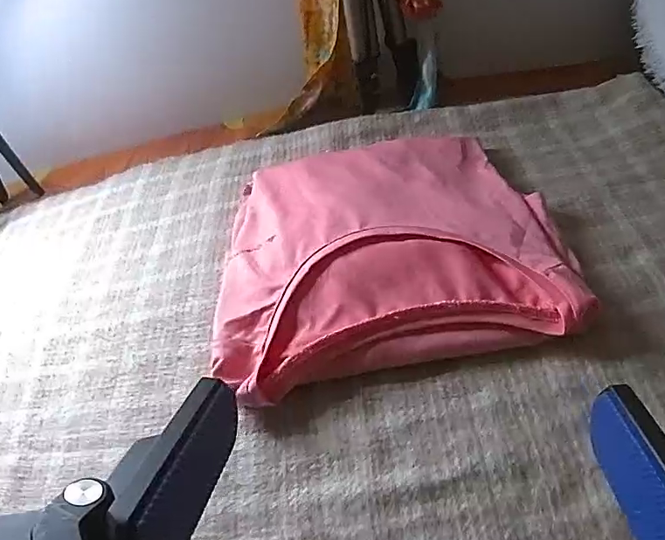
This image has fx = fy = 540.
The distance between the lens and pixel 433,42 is 504 mm.
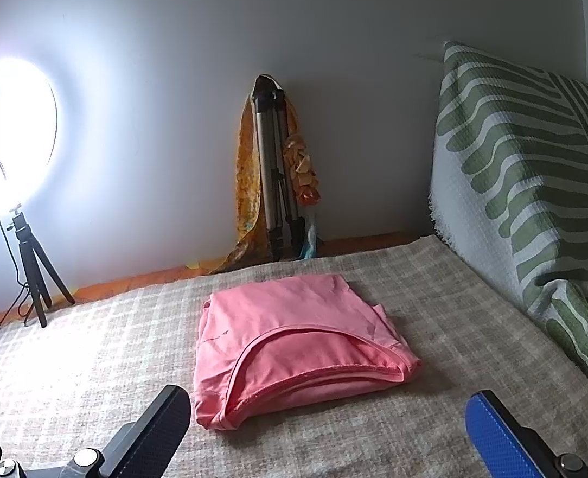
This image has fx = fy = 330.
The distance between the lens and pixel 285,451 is 255 mm.
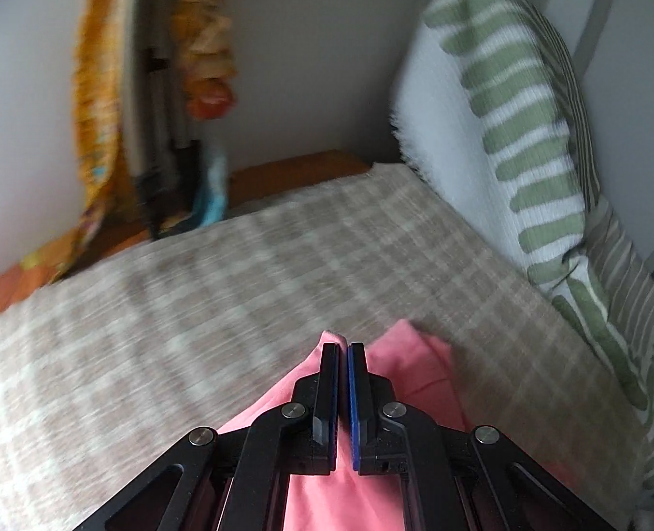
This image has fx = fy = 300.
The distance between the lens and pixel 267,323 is 209 mm.
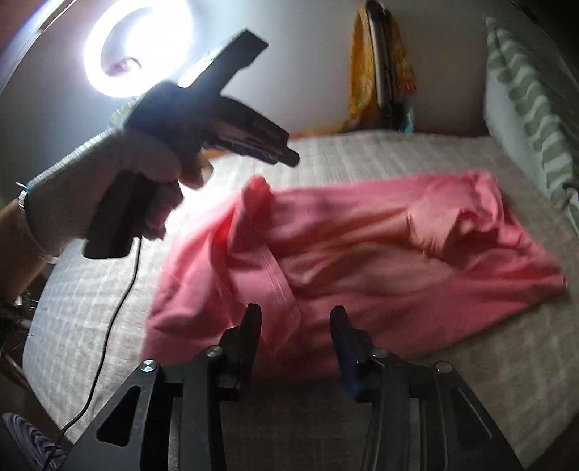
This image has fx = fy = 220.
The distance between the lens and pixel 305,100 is 421 mm.
